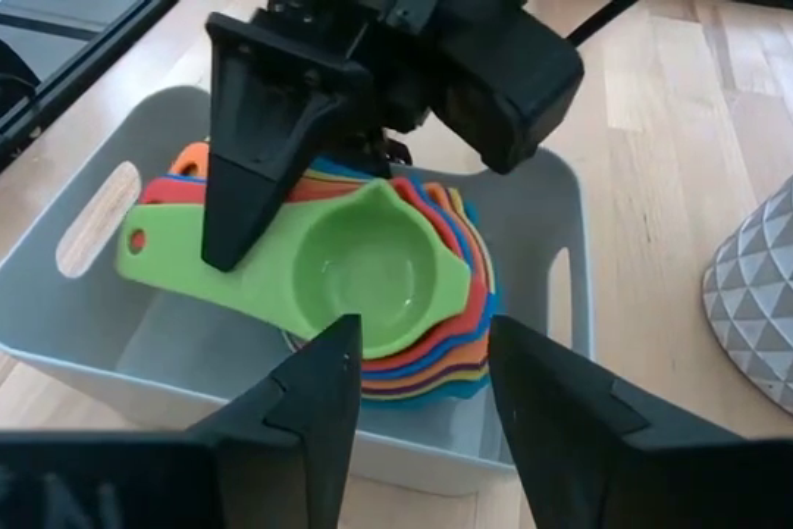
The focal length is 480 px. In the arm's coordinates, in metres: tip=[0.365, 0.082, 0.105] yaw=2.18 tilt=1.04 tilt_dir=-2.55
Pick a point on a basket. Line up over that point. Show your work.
Basket: pixel (49, 331)
Going straight down, the gripper lands at: (400, 473)
Error right in the image ≈ -0.137 m
Error up in the image ≈ 0.038 m
Image right, in the arm's axes = (cos(yaw), sin(yaw)) = (cos(2.18), sin(2.18)) = (-0.572, 0.820)
Image up, in the arm's axes = (-sin(yaw), cos(yaw)) = (-0.820, -0.572)
Move = error right × image right + error up × image up = -0.137 × (-0.572, 0.820) + 0.038 × (-0.820, -0.572) = (0.047, -0.134) m
Target = tip + move = (0.365, 0.082) + (0.047, -0.134) = (0.412, -0.052) m
Distance to move = √(0.047² + (-0.134)²) = 0.142 m
Lined up to begin with (within 0.02 m)? 0.142 ≥ 0.02, so no
